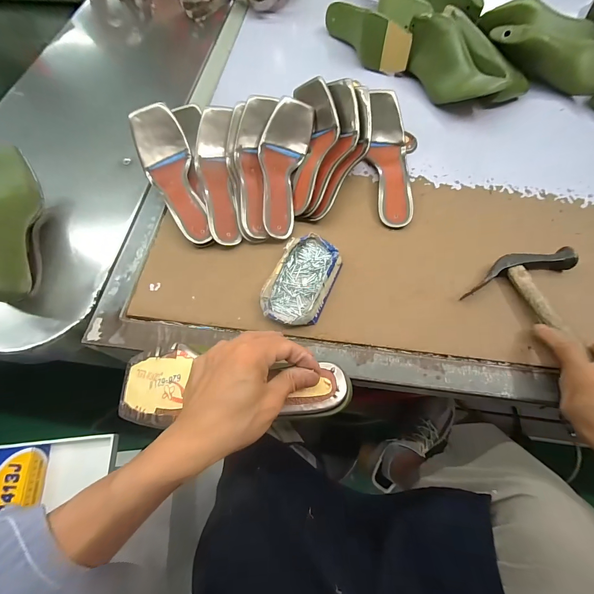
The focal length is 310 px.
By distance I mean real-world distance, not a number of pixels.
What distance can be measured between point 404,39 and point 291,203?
15.85 inches

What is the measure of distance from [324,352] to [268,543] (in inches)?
11.13

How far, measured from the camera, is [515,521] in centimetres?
27.9

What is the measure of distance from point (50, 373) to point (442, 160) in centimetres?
145.3

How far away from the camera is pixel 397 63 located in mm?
592

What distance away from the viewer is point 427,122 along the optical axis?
55.4 cm

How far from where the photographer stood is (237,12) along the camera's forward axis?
74.2 cm

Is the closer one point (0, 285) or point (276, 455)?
point (0, 285)

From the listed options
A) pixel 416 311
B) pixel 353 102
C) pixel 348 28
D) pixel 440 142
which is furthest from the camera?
pixel 348 28

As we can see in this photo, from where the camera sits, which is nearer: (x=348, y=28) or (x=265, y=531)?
(x=265, y=531)

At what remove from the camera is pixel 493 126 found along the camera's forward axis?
21.84 inches

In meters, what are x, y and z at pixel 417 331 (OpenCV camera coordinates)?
(0.152, 0.044, 0.385)

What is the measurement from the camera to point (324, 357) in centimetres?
37.7

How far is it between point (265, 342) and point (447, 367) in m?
0.235

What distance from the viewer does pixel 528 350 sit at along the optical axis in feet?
1.210

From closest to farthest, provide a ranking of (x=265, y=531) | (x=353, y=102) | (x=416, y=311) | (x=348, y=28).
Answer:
(x=416, y=311) → (x=265, y=531) → (x=353, y=102) → (x=348, y=28)

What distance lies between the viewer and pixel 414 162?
1.689 feet

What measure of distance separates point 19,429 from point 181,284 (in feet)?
3.909

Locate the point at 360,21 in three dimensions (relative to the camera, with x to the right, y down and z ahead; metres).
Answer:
(0.124, -0.536, 0.595)

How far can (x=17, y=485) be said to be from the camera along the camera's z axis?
392 millimetres

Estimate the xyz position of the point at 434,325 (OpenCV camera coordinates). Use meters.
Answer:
(0.175, 0.036, 0.388)

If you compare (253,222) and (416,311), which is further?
(253,222)

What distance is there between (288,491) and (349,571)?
12.7 cm
